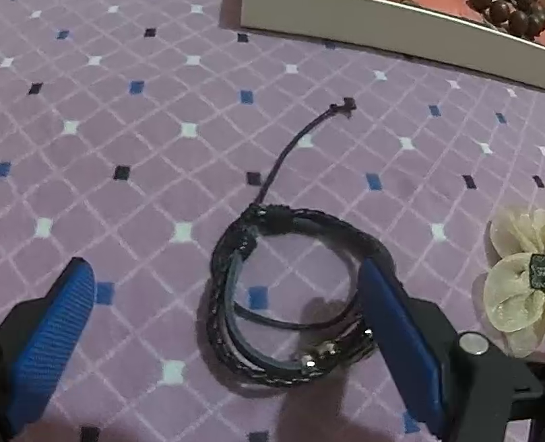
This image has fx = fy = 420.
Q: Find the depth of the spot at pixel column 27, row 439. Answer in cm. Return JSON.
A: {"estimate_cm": 10.4}
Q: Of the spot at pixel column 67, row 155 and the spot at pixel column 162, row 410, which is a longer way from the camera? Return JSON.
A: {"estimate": "spot at pixel column 67, row 155"}
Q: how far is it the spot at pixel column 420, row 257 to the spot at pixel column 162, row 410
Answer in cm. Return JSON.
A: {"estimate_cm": 11.2}
